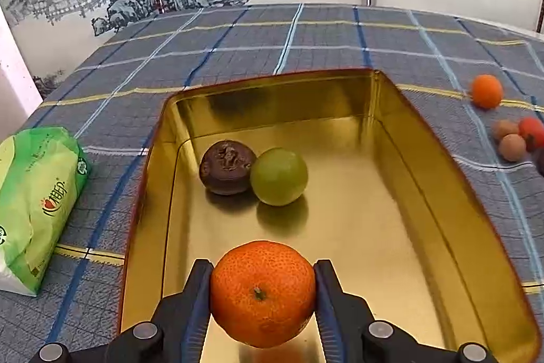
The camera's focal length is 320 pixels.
Prompt: Down or up in the picture: which way must the orange mandarin go to end up at the dark brown fruit @ (227, 167)?
[A] down
[B] up
Response: B

Prompt: Which horizontal direction in the frame leads the gold-lined tin @ (450, 208) to the orange mandarin?
[A] left
[B] right
Response: A

Prompt: If a person carried the green fruit @ (279, 176) to the orange mandarin, would they be moving it farther from the camera or closer to the camera?
[A] farther
[B] closer
Response: B

